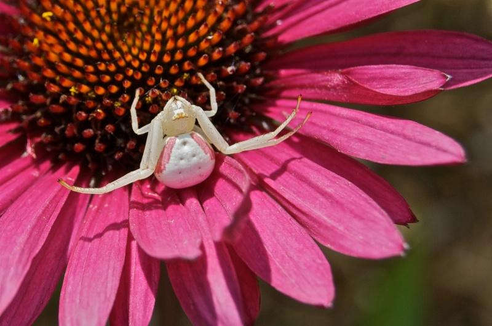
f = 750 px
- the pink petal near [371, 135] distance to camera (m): 0.08
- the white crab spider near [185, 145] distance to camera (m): 0.08
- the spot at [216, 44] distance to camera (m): 0.09
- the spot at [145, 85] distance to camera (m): 0.09
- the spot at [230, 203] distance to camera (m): 0.08
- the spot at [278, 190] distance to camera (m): 0.08
